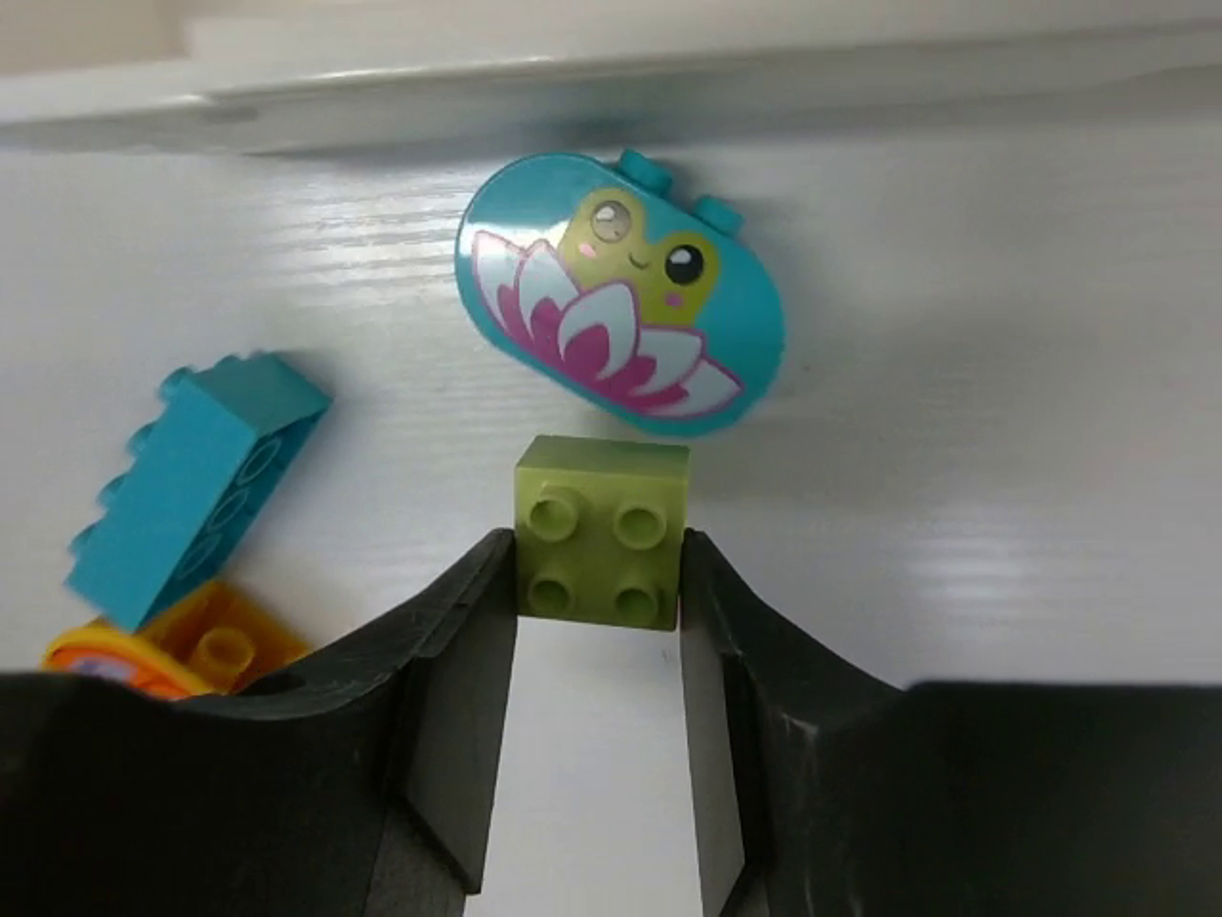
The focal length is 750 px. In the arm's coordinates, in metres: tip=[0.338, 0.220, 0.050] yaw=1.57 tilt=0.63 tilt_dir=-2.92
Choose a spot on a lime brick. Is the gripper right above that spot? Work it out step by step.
Lime brick: pixel (600, 505)
Spot straight below the gripper: (598, 549)
Offset right in the picture ~ 0.003 m
Offset up in the picture ~ 0.013 m
Picture right, in the arm's axes = (cos(yaw), sin(yaw)) = (cos(1.57), sin(1.57)) = (0.001, 1.000)
Picture up, in the arm's axes = (-sin(yaw), cos(yaw)) = (-1.000, 0.001)
Move = offset right * picture right + offset up * picture up = 0.003 * (0.001, 1.000) + 0.013 * (-1.000, 0.001) = (-0.013, 0.003) m
New position = tip + move = (0.338, 0.220) + (-0.013, 0.003) = (0.325, 0.223) m
Length of the move = sqrt((-0.013)**2 + 0.003**2) = 0.013 m
Lined up (within 0.02 m)? 0.013 < 0.02, so yes
